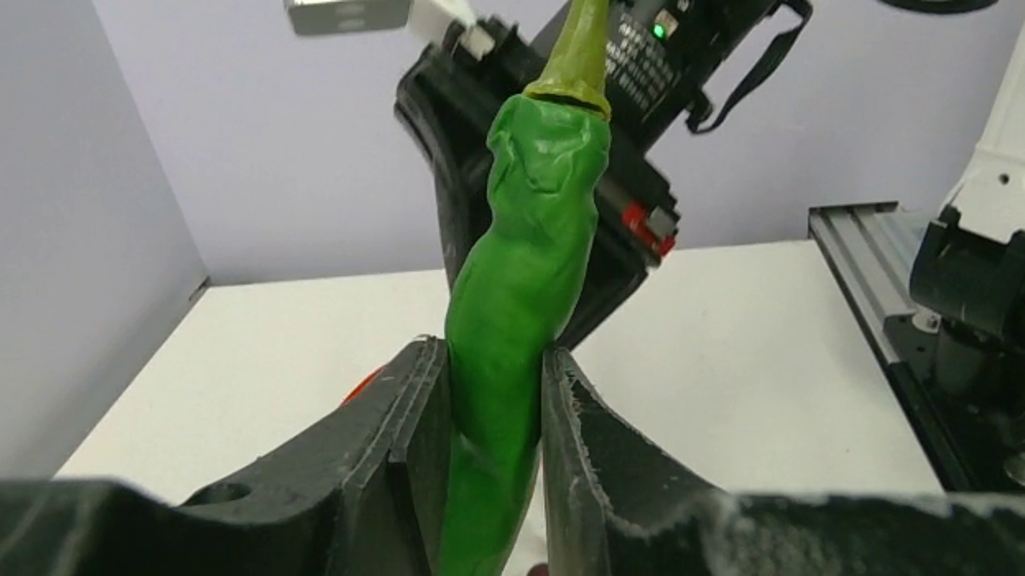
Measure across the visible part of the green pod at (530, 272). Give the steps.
Actual span ≈ 2.3 cm
Edges: (467, 257), (581, 284)
Span in pixels = √((581 - 467)² + (284 - 257)²) = 117 px
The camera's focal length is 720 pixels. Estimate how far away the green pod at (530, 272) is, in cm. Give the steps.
Distance from the camera = focal length × actual span / span in pixels = 720 × 2.3 / 117 = 14.2 cm
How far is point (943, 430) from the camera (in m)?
0.505
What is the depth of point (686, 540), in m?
0.036
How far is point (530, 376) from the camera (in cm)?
13.8
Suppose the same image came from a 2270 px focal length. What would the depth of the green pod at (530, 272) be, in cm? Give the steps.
Distance from the camera = focal length × actual span / span in pixels = 2270 × 2.3 / 117 = 44.6 cm
